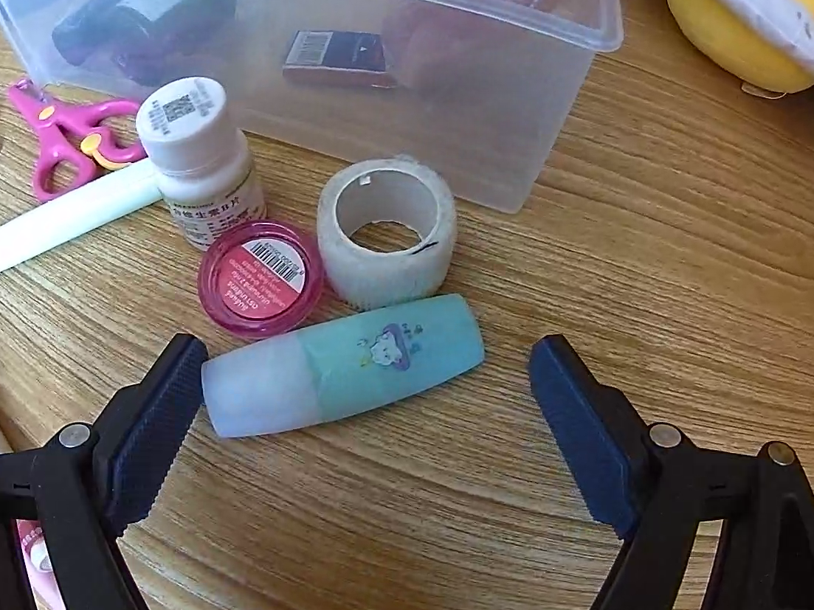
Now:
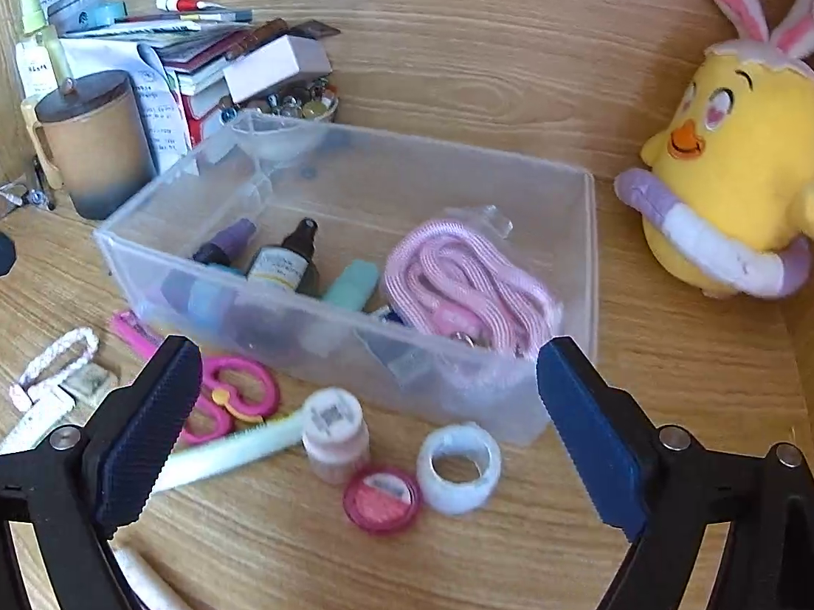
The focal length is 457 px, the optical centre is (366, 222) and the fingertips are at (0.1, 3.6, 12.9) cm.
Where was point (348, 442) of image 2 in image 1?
[200, 149]
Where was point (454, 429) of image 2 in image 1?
[379, 164]
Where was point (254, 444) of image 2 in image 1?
[113, 198]
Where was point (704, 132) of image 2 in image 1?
out of view
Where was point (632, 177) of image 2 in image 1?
out of view
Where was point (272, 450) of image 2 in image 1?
[135, 206]
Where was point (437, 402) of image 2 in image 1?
[372, 128]
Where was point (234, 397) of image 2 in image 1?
[105, 143]
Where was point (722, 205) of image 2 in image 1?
out of view
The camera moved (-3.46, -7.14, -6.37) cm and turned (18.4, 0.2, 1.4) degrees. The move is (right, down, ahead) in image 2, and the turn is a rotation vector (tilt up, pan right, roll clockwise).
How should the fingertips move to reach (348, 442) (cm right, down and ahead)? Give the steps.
Same point in image 1: (200, 149)
Lens distortion: noticeable, but triangulation still works here
With the camera's turn undone = (200, 149) rotated by (-18.4, -0.2, -1.4) degrees = (198, 301)
Parallax in x = 198 - 348 = -150 px
Pixels from centre = 198 - 366 = -168 px
Depth = (focal length · move right - pixels from centre · move ahead) / parallax = (457 · (-3.46) - (-168) · (-6.37)) / (-150) = (-1581.22 - 1070.16) / (-150) = -2651.38 / (-150) = 17.7 cm
Right of the camera ≈ -0.8 cm
Down from the camera ≈ 9.3 cm
Offset = (right, down, depth) - fingertips = (-0.8, 9.3, 17.7) - (0.1, 3.6, 12.9) = (-0.9, 5.7, 4.8) cm
Between the fingers? no
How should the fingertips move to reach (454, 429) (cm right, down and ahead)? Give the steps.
Same point in image 1: (379, 164)
Lens distortion: too large to triangulate
Depth by eye ≈ 19.3 cm
Right of the camera ≈ 4.0 cm
Down from the camera ≈ 9.6 cm
Offset = (right, down, depth) - fingertips = (4.0, 9.6, 19.3) - (0.1, 3.6, 12.9) = (3.9, 6.0, 6.4) cm
Between the fingers? no
